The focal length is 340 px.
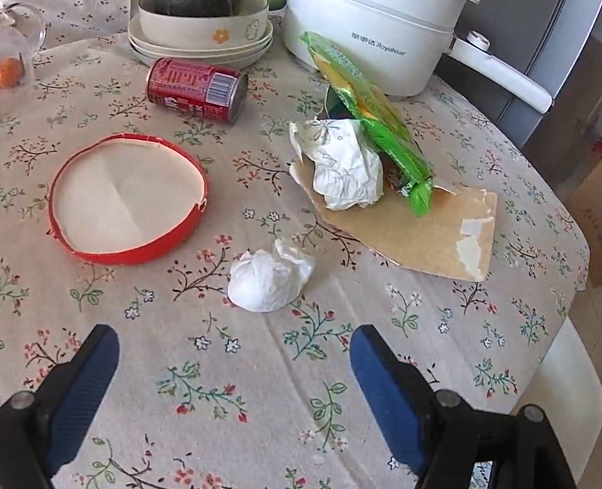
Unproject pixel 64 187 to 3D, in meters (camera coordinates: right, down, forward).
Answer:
(-0.168, -0.042, 0.200)

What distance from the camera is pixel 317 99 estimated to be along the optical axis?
1.160ft

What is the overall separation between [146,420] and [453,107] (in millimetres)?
528

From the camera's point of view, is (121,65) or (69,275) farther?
(121,65)

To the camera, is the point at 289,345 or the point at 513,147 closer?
the point at 289,345

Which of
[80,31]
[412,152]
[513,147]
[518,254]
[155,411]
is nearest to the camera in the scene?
[155,411]

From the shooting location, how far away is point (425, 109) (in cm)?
41.6

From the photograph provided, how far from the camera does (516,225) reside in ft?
1.083

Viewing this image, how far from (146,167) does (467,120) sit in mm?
438

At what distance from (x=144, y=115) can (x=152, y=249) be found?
0.536 ft

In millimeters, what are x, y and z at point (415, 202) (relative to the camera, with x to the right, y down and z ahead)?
(93, -33, 261)

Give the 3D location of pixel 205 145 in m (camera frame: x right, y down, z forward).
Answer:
(-0.080, -0.086, 0.276)

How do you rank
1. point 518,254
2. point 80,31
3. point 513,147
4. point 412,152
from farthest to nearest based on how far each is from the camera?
point 513,147
point 80,31
point 518,254
point 412,152

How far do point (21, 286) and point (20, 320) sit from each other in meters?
0.025

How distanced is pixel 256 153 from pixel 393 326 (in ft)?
0.588

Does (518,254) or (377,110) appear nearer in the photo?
(377,110)

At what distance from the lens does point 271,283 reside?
18.6 centimetres

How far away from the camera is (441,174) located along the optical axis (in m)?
0.338

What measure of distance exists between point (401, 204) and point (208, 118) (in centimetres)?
18.9

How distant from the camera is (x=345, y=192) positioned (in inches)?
9.42

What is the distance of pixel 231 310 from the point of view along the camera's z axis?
20.3cm

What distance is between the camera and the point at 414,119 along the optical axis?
0.388 metres

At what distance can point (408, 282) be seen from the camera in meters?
0.249
